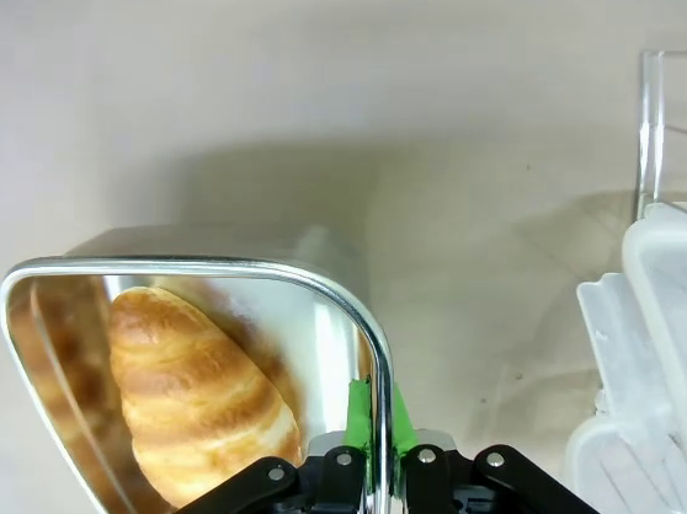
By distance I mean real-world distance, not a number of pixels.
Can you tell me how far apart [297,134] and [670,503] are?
450 mm

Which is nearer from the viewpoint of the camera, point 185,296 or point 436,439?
point 436,439

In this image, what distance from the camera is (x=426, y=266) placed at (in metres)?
0.219

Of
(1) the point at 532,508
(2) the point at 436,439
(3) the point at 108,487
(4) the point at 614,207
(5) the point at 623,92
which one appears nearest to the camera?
(1) the point at 532,508

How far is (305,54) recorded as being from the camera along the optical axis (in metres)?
0.187

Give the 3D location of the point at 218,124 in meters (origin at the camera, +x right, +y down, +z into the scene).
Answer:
(-0.059, -0.063, 0.201)

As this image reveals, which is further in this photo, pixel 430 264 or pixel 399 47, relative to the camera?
pixel 430 264

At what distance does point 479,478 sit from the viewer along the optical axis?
0.090 meters

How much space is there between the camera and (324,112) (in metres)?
0.196

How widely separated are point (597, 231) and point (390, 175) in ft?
0.370

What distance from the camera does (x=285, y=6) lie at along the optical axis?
179mm

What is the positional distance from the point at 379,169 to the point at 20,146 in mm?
208

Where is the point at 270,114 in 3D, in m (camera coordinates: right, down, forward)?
(-0.034, -0.066, 0.198)

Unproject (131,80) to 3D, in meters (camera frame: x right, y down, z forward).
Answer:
(-0.106, -0.089, 0.194)

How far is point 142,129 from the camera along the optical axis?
7.98 inches

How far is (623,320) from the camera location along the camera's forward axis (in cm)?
13.3

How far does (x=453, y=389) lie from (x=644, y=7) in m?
0.236

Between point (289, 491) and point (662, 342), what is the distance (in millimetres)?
126

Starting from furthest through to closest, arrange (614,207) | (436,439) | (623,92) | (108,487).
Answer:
(614,207) → (623,92) → (108,487) → (436,439)

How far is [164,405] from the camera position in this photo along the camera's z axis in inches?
5.39

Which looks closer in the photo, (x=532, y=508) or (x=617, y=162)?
(x=532, y=508)

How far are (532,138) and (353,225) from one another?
96 mm

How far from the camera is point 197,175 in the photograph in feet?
0.688
